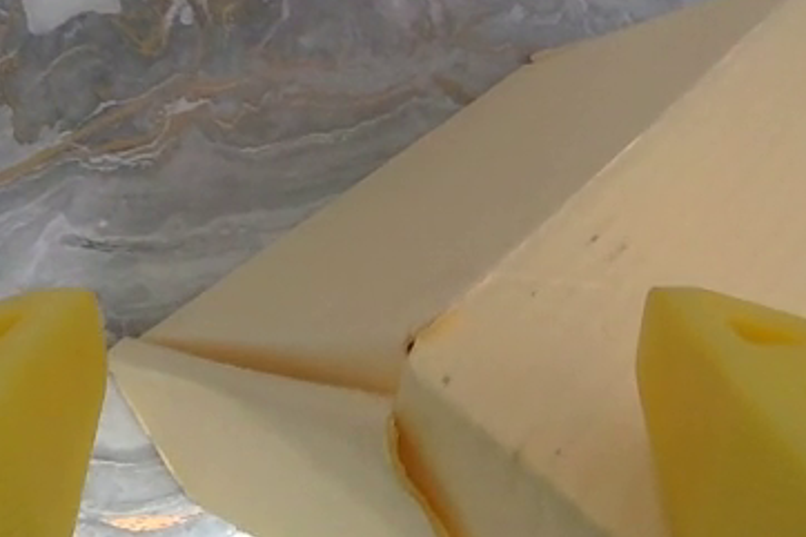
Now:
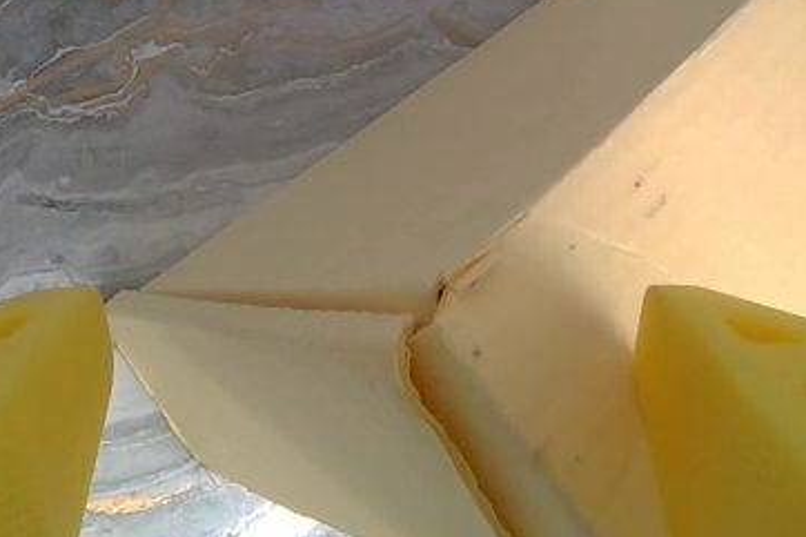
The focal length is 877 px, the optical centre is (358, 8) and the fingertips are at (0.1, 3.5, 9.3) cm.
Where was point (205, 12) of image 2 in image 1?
[231, 70]
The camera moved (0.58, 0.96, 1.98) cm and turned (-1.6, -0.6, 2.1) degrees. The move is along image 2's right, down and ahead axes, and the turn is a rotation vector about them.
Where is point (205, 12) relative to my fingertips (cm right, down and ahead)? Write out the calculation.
Match in image 1: (231, 70)
Lens distortion: small
With the camera's turn undone = (231, 70) rotated by (1.6, 0.6, -2.1) degrees = (242, 50)
Parallax in y = 50 - 12 = 38 px
Pixels from centre = 50 - 8 = 42 px
Depth = (focal length · move down - pixels from centre · move ahead) / parallax = (877 · 0.96 - 42 · 1.98) / 38 = (841.92 - 83.16) / 38 = 758.76 / 38 = 20.0 cm
Right of the camera = (x - centre x) · depth / focal length = (205 - 358) · 20.0 / 877 = -3.5 cm
Down from the camera = (y - centre y) · depth / focal length = (12 - 8) · 20.0 / 877 = 0.1 cm
From the fingertips = (right, down, depth) - fingertips = (-3.5, 0.1, 20.0) - (0.1, 3.5, 9.3) = (-3.6, -3.4, 10.7) cm
Is that point where the fingertips would close? no
